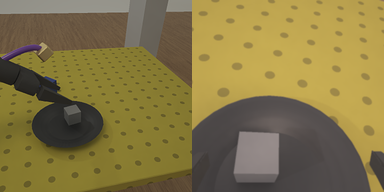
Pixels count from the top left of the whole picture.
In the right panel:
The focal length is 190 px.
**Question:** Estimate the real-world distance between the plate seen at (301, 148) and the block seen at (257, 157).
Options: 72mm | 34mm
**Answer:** 72mm

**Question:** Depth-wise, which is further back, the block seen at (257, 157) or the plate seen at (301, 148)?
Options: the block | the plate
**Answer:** the plate

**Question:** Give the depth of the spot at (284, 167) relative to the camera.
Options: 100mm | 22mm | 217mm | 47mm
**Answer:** 217mm

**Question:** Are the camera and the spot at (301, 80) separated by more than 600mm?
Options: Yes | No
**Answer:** No

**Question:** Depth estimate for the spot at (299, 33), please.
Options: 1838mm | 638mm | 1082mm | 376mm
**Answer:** 376mm

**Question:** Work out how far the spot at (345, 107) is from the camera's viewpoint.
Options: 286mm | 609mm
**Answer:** 286mm

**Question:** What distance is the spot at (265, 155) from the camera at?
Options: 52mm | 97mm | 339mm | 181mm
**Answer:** 181mm

